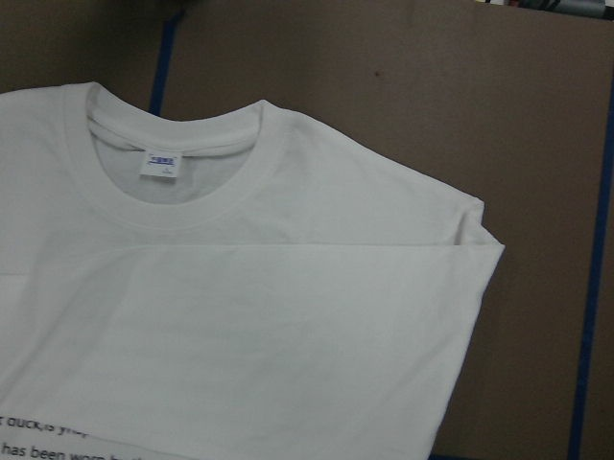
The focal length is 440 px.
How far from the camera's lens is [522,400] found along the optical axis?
0.37m

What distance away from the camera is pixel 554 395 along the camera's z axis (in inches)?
14.78

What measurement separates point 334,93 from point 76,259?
26.0cm

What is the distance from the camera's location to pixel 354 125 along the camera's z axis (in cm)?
38.6

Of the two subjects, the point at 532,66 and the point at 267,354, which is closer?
the point at 267,354

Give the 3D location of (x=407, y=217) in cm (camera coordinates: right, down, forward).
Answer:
(8.5, -1.0, 38.2)

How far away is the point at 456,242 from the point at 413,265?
4.3cm

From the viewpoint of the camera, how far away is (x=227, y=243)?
0.38m

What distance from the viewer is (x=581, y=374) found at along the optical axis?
37.7 centimetres

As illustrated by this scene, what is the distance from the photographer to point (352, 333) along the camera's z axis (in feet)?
1.22

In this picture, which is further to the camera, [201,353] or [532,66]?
[532,66]

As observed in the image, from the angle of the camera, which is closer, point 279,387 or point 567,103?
point 279,387

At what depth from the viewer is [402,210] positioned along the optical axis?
1.254 feet

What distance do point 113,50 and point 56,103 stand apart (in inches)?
2.62

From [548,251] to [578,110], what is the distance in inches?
5.09

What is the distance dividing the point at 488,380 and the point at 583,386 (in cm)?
8.3

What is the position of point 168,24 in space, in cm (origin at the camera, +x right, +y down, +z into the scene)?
(-12.2, -17.8, 38.6)

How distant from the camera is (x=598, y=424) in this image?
1.229 feet

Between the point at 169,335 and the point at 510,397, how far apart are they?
0.29 metres

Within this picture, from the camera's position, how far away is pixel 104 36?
0.38 metres

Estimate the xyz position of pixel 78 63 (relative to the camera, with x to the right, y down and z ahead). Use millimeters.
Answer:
(-198, -142, 381)
